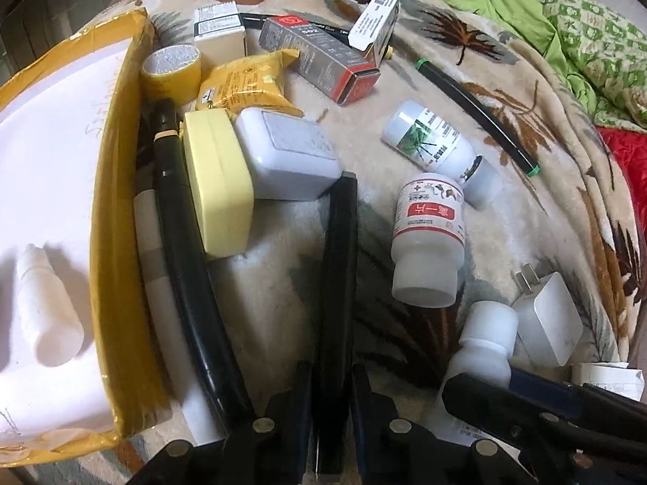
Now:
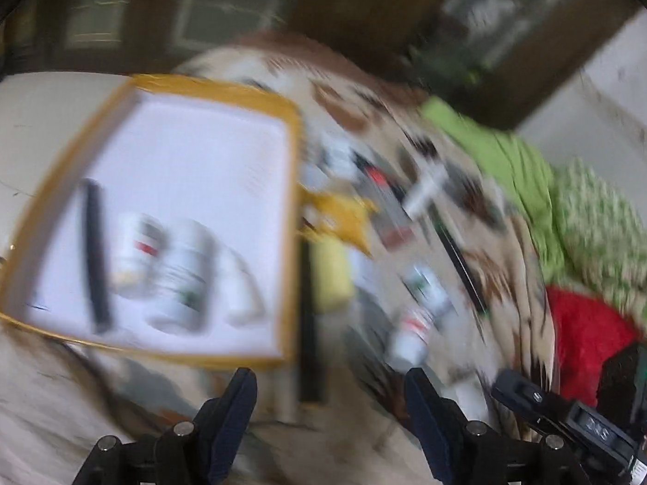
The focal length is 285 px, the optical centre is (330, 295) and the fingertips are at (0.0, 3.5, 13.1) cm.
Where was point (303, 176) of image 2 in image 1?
[154, 65]
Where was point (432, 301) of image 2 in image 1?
[448, 160]
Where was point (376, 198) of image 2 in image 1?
[295, 43]
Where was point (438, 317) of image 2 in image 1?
[469, 184]
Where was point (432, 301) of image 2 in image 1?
[449, 160]
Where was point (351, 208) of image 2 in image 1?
[247, 62]
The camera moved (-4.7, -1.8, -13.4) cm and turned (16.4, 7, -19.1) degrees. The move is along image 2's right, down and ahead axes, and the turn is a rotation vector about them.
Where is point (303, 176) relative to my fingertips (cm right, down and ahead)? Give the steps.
Same point in image 1: (154, 65)
Lens distortion: too large to triangulate
Estimated depth ≈ 26.5 cm
Right of the camera ≈ -2.7 cm
Down from the camera ≈ -11.9 cm
Offset = (right, down, depth) - fingertips = (-2.7, -11.9, 26.5) - (0.0, 3.5, 13.1) = (-2.7, -15.4, 13.4) cm
Between the fingers? no
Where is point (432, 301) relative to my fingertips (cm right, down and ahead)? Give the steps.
Same point in image 1: (448, 160)
Lens distortion: too large to triangulate
Estimated depth ≈ 28.9 cm
Right of the camera ≈ 10.9 cm
Down from the camera ≈ 0.6 cm
Offset = (right, down, depth) - fingertips = (10.9, 0.6, 28.9) - (0.0, 3.5, 13.1) = (10.9, -2.9, 15.8) cm
Between the fingers? no
